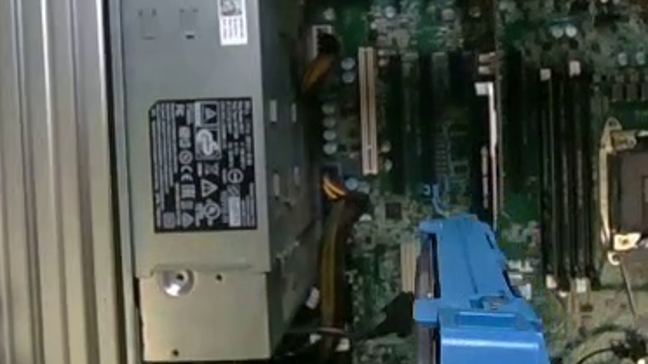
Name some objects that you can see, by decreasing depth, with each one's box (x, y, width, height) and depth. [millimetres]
- black RAM module: [571, 64, 26, 220], 476 mm
- black RAM module: [537, 68, 24, 216], 473 mm
- black RAM module: [556, 71, 28, 213], 471 mm

